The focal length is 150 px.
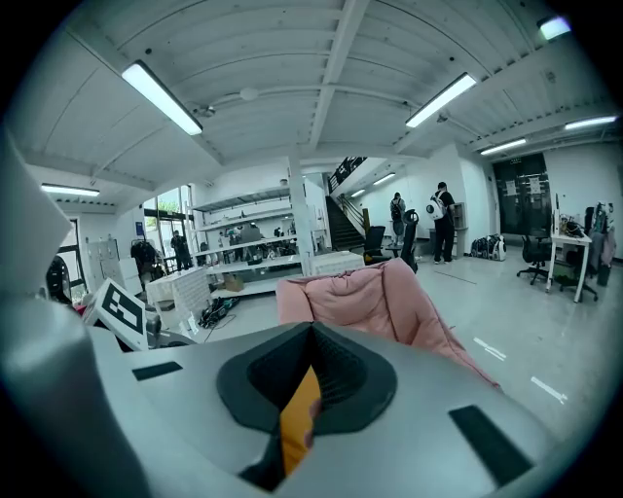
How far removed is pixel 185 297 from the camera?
5.362ft

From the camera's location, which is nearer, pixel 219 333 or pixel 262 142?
pixel 219 333

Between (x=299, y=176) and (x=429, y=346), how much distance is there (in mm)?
2940

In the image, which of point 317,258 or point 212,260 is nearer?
point 317,258

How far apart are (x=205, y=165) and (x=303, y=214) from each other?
2.308 meters

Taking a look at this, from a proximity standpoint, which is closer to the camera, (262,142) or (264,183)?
(262,142)

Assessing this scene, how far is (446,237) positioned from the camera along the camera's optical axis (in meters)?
2.469

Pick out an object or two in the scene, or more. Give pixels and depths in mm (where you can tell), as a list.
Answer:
- cushion (300, 417)
- chair (360, 298): 610 mm

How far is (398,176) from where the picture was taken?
13.500ft

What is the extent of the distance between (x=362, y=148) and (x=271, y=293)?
3.585m

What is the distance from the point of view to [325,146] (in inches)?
105.39

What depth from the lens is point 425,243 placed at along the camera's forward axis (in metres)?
3.277

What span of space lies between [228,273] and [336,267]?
6.581 ft

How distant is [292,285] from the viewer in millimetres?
632

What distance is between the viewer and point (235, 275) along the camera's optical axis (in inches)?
96.53

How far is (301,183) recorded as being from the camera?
2658 mm

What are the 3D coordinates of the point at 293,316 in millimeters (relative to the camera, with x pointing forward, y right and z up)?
(531, -73, -248)

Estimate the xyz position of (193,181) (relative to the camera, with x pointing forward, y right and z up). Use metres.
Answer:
(2.445, -2.525, 1.480)
